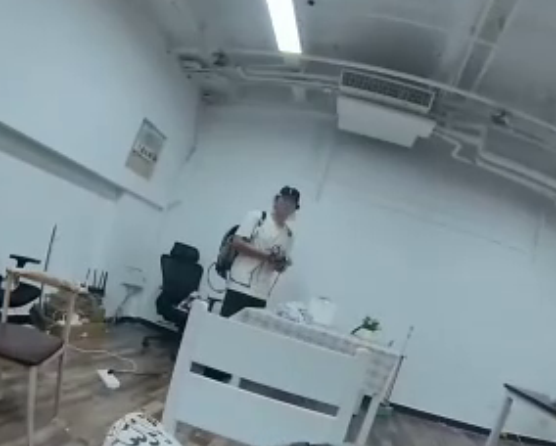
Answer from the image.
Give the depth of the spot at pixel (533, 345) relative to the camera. approx. 241.7 centimeters
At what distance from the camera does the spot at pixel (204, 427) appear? approx. 48.5 centimeters
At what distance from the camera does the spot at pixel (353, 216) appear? approx. 326.8 centimeters
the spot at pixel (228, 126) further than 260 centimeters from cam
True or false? true
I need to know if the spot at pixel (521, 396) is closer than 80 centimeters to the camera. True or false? false
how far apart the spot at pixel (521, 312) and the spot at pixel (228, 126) approx. 423.6 centimeters
